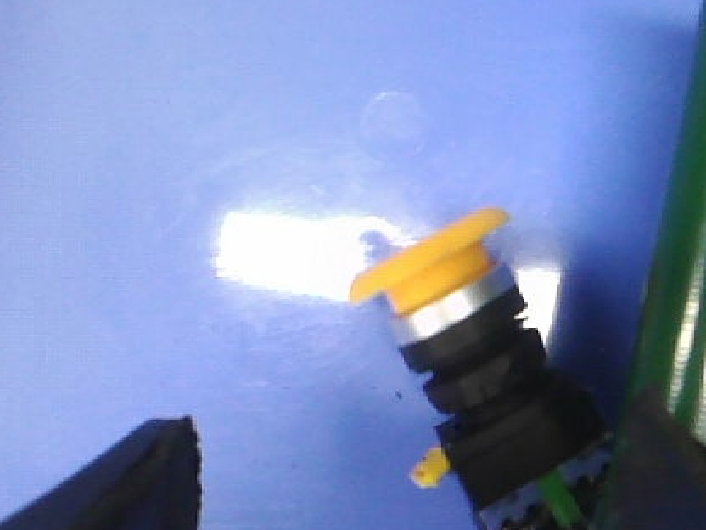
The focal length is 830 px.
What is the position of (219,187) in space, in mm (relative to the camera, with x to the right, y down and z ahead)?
(-32, -19, 205)

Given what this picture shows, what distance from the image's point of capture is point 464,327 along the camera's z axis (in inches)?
6.53

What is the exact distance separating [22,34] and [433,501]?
0.15 m

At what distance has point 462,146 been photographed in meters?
0.20

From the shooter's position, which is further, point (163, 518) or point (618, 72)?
point (618, 72)

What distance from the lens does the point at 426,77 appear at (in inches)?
7.88

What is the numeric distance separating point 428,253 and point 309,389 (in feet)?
0.18

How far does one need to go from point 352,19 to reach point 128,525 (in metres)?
0.14

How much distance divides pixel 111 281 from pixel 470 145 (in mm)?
93

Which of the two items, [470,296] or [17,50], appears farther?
[17,50]

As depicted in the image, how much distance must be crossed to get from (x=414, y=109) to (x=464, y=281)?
0.05 meters

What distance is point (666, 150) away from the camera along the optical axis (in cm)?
19.1

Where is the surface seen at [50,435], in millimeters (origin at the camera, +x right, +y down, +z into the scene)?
(-73, 41, 208)

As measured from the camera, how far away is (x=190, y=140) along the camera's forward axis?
0.21 m

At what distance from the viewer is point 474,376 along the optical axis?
0.548 feet

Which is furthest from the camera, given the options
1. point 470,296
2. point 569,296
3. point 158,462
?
point 569,296

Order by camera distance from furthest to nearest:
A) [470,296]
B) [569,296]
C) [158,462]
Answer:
[569,296], [470,296], [158,462]

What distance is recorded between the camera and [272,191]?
8.01 inches

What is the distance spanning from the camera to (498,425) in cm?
16.5

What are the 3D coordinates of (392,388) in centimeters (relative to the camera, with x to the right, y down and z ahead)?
(1.0, 3.0, 19.9)

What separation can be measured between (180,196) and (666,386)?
4.91 inches

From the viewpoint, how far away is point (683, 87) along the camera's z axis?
19.1cm

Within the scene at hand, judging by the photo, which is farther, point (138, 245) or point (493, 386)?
point (138, 245)
